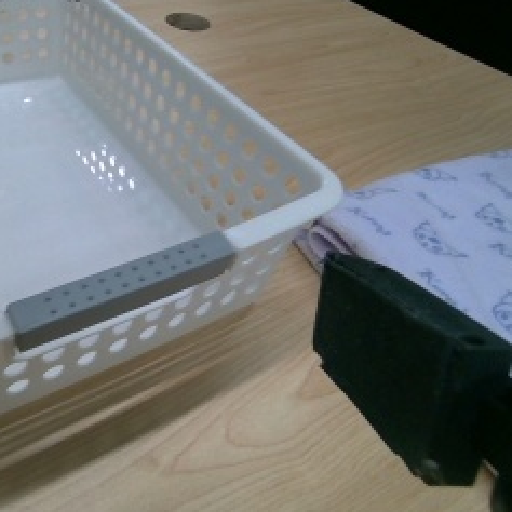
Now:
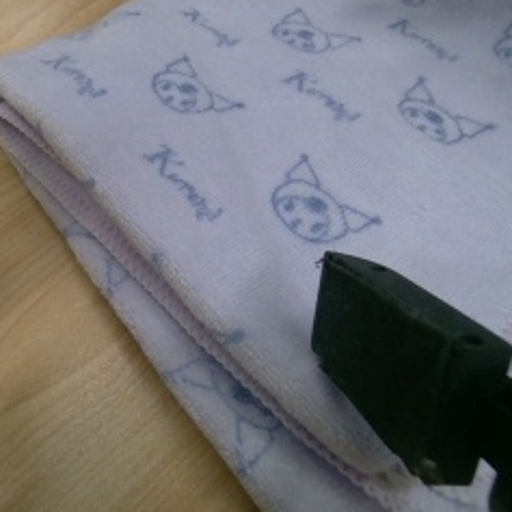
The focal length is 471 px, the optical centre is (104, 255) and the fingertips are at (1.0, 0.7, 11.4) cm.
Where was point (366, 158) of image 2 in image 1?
out of view
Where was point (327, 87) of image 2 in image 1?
out of view
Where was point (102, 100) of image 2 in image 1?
[389, 237]
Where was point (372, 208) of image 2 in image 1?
out of view
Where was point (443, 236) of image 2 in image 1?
out of view
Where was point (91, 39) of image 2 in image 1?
[368, 200]
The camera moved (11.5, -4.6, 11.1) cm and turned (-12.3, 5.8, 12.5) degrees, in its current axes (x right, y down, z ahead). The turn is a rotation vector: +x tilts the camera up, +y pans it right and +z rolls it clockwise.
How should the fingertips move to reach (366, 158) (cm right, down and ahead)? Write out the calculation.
Same point in image 1: out of view, so can't triangulate
Depth ≈ 13.6 cm
Right of the camera = (x - centre x) * depth / focal length = (366 - 104) * 13.6 / 471 = 7.6 cm
Down from the camera = (y - centre y) * depth / focal length = (158 - 255) * 13.6 / 471 = -2.8 cm
From the fingertips = (right, down, depth) - fingertips = (7.6, -2.8, 13.6) - (1.0, 0.7, 11.4) = (6.6, -3.5, 2.2) cm
Between the fingers? no
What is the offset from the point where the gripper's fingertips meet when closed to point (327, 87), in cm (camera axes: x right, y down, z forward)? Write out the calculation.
Same point in image 1: out of view, so can't triangulate
Depth ≈ 15.1 cm
Right of the camera = (x - centre x) * depth / focal length = (327 - 104) * 15.1 / 471 = 7.1 cm
Down from the camera = (y - centre y) * depth / focal length = (87 - 255) * 15.1 / 471 = -5.4 cm
From the fingertips = (right, down, depth) - fingertips = (7.1, -5.4, 15.1) - (1.0, 0.7, 11.4) = (6.1, -6.1, 3.7) cm
Between the fingers? no
